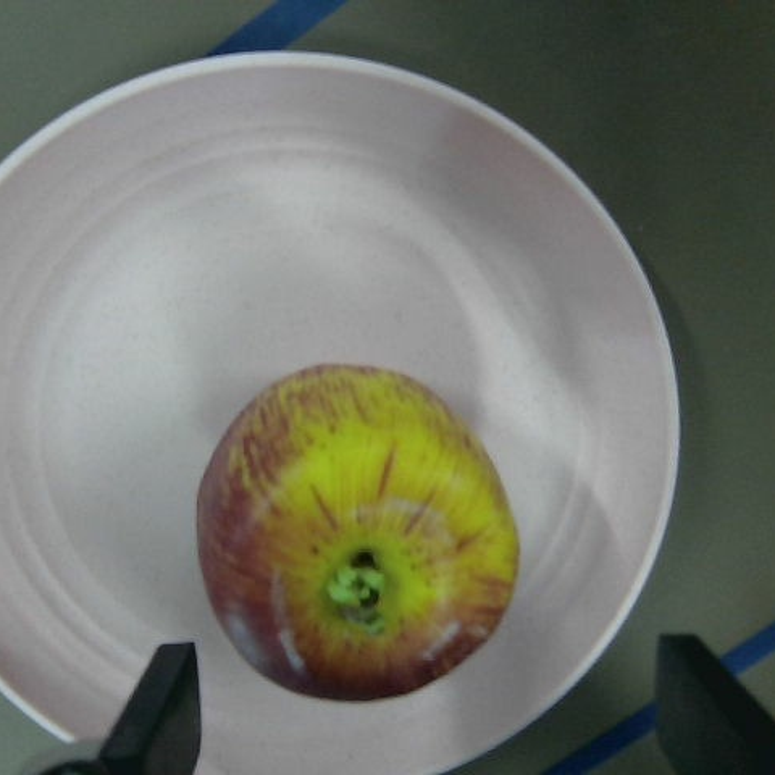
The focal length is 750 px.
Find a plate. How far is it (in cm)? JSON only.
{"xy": [234, 222], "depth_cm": 19.7}
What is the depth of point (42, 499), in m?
0.210
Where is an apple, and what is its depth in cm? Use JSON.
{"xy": [360, 548], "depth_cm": 15.2}
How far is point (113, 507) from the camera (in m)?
0.214
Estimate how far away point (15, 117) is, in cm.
19.0
